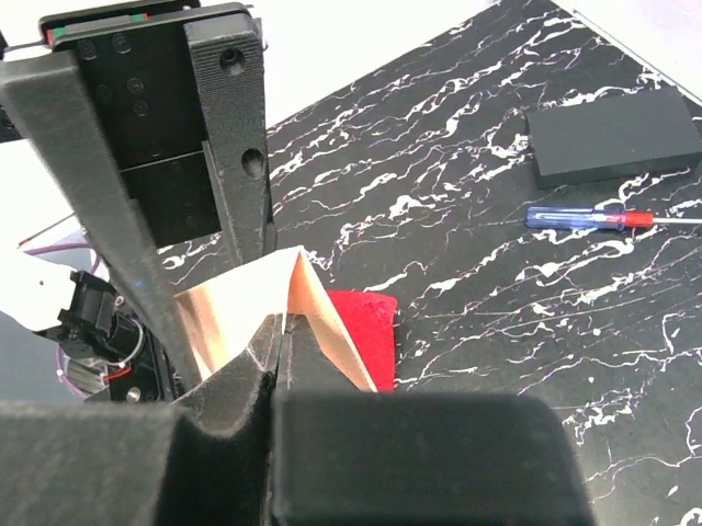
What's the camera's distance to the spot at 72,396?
603 mm.

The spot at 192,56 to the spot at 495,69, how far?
641 mm.

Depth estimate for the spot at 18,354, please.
664 mm.

